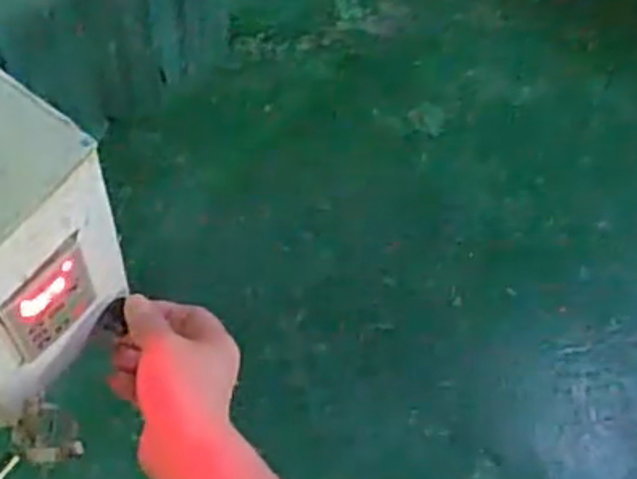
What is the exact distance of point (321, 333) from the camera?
1.480 metres

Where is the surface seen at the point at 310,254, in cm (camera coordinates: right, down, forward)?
(-1.4, 2.4, 150.7)

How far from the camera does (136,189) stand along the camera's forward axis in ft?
5.298

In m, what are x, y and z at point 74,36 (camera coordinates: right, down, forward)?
(-0.362, -0.303, 1.318)

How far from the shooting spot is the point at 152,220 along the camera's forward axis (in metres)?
1.628

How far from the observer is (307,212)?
154.7 cm

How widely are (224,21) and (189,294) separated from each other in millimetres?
495

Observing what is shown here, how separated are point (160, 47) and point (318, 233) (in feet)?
1.338

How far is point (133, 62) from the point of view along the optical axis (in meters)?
1.439

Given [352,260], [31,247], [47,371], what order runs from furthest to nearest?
[352,260] → [47,371] → [31,247]

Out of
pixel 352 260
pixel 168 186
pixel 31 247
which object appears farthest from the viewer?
pixel 168 186

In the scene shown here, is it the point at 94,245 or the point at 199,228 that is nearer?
the point at 94,245

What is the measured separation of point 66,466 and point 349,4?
3.629 ft

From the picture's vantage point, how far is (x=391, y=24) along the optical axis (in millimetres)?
1917

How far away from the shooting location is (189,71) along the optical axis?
157.0 cm

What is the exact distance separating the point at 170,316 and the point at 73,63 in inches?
32.72

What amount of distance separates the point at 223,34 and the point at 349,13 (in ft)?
1.226

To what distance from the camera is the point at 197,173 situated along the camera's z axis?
1.605 m

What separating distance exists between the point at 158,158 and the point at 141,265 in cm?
20.1

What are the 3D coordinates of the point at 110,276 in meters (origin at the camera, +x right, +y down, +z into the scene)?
(-0.134, 0.024, 0.578)

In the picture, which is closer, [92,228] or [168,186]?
[92,228]

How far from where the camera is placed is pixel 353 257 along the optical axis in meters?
1.464

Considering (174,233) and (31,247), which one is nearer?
(31,247)
